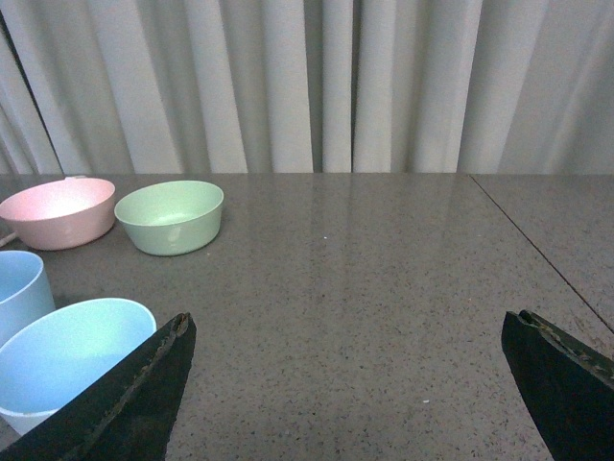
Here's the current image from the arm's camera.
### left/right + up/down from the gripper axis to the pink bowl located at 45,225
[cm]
left 28.5cm, then down 12.1cm

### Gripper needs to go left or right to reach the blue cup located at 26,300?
left

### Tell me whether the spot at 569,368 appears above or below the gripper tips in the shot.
below

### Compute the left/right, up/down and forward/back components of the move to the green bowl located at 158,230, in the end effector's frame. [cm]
left 15.9cm, then down 11.9cm, then forward 25.8cm

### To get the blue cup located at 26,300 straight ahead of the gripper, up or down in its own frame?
down

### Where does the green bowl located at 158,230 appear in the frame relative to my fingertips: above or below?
above

